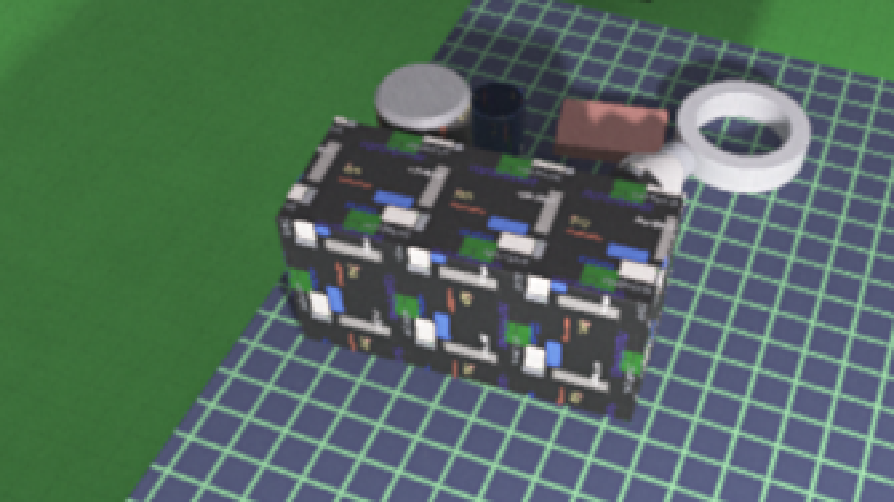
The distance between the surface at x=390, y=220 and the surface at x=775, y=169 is 335 mm.
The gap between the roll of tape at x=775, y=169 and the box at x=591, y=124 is 8 mm.
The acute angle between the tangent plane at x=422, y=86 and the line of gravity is 90 degrees.
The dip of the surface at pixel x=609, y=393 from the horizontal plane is 90 degrees.
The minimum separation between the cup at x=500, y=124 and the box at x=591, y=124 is 25 mm.
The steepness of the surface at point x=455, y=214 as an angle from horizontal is 0 degrees.
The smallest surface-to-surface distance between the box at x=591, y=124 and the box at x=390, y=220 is 137 mm.
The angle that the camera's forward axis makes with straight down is 42 degrees.
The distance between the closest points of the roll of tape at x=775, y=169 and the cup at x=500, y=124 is 123 mm.
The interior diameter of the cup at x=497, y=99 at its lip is 42 mm.
